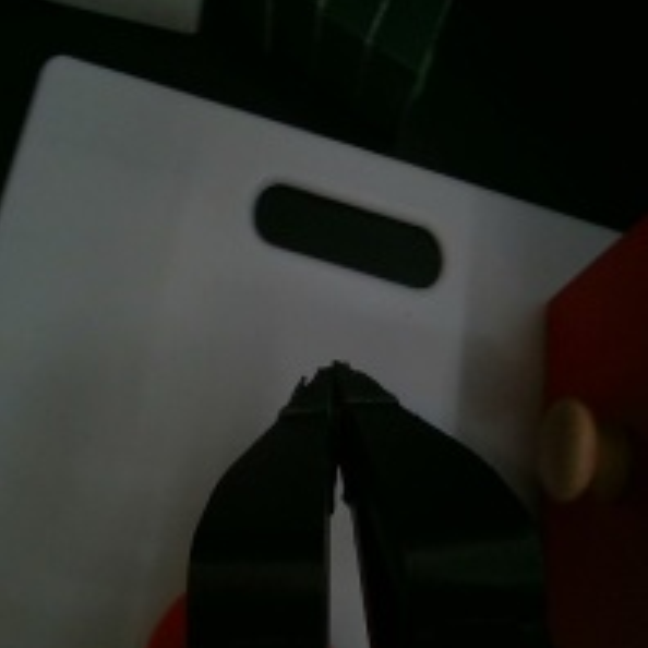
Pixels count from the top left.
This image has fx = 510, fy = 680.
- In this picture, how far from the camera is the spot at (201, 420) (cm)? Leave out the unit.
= 17.6
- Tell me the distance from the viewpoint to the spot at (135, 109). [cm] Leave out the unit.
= 19.9
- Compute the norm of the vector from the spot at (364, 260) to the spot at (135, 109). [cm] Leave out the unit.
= 10.0
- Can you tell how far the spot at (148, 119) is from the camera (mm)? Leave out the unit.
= 199
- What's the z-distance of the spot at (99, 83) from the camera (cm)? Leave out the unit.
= 19.9
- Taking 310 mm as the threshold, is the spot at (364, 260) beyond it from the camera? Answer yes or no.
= no
